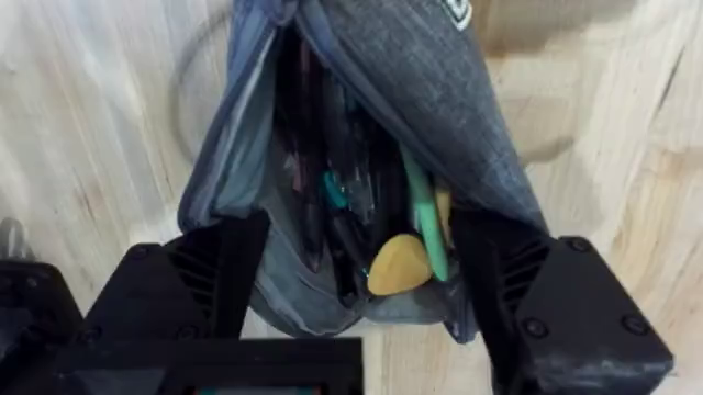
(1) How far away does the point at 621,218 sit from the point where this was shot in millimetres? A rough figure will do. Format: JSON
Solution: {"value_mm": 234}
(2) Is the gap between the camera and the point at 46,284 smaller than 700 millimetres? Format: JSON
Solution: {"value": true}
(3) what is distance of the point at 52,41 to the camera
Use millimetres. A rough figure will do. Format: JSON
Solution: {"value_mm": 215}
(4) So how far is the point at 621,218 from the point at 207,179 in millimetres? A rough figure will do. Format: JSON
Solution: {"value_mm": 229}
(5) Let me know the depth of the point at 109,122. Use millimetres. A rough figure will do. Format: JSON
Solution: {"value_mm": 236}
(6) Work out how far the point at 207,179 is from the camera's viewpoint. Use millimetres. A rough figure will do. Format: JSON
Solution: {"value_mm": 182}
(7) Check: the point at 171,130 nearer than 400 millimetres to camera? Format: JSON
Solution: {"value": true}
